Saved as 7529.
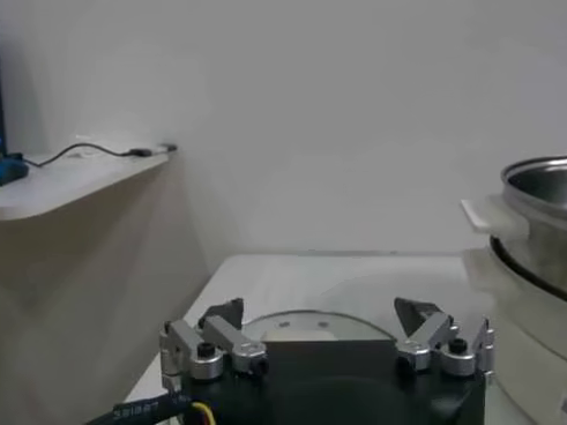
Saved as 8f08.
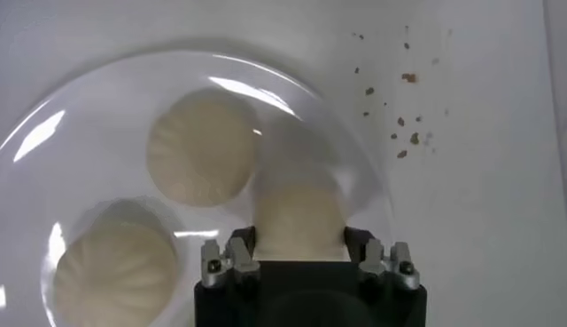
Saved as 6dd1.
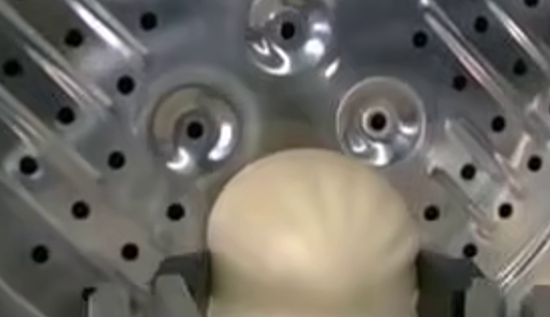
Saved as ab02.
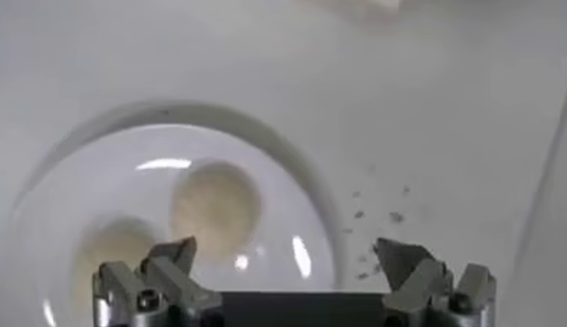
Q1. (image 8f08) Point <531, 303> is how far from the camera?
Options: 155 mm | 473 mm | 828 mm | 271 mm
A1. 271 mm

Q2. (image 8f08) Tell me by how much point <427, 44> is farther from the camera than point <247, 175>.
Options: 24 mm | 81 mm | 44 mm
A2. 44 mm

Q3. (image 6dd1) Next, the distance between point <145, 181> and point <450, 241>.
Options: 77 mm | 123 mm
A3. 123 mm

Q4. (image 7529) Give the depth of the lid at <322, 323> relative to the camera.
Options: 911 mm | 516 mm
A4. 516 mm

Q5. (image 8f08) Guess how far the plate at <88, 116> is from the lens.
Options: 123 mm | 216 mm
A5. 216 mm

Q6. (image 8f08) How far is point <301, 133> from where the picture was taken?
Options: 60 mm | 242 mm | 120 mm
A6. 242 mm

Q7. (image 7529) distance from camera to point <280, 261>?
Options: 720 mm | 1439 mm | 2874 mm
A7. 720 mm

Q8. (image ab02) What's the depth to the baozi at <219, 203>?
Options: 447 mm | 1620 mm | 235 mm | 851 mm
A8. 447 mm

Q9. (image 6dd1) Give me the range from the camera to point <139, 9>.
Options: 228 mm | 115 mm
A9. 228 mm

